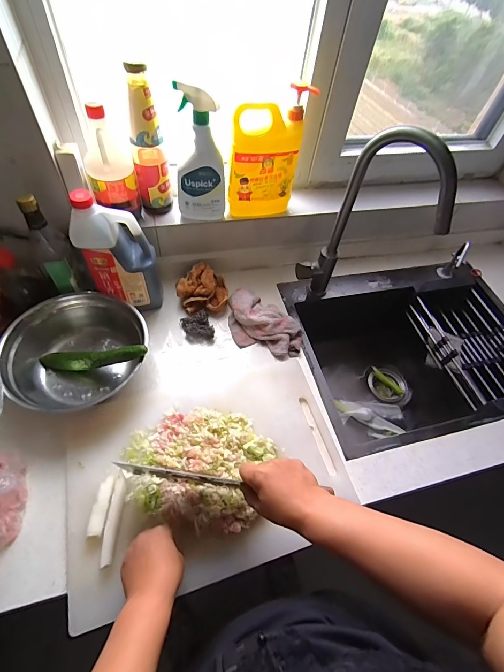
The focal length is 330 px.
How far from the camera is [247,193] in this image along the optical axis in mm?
737

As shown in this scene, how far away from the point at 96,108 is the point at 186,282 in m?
0.35

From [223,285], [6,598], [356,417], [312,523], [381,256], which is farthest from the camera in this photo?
[381,256]

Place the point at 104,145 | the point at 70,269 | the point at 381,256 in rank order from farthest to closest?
1. the point at 381,256
2. the point at 70,269
3. the point at 104,145

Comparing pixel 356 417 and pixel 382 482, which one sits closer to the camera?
pixel 382 482

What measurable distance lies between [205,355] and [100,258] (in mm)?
284

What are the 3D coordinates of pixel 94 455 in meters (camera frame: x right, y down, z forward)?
(-0.274, 0.208, 0.578)

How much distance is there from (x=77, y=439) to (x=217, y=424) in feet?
0.82

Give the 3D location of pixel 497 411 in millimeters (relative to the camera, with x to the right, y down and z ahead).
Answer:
(543, 167, 733)

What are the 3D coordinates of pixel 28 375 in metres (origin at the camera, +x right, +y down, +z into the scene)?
(-0.434, 0.076, 0.643)

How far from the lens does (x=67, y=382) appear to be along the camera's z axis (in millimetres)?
662

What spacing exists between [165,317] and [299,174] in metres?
0.51

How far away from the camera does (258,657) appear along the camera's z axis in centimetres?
28.9

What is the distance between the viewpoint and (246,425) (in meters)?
0.62

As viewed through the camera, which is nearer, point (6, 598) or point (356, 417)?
point (6, 598)

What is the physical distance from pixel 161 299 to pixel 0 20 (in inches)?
19.36

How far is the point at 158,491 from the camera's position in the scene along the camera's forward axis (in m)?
0.54

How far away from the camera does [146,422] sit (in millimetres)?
618

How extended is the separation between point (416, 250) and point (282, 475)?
894 millimetres

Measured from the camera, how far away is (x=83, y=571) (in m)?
0.48

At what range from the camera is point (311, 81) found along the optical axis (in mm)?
698

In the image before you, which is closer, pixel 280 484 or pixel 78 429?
pixel 280 484

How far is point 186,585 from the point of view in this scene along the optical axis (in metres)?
0.47
